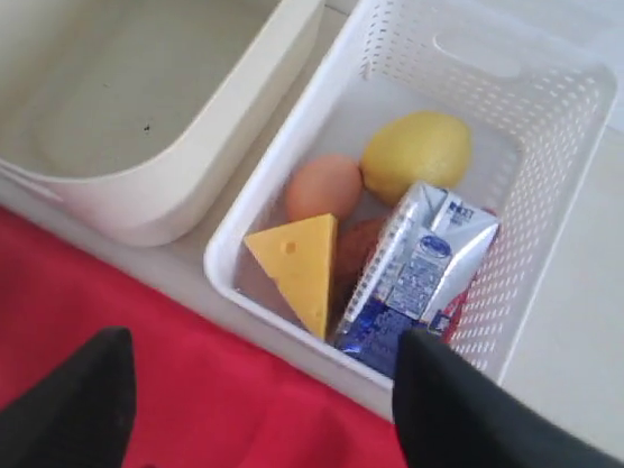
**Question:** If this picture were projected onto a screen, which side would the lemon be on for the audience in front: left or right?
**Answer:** right

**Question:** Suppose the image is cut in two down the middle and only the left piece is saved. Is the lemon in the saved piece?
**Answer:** no

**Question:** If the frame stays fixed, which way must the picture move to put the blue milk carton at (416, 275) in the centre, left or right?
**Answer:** left

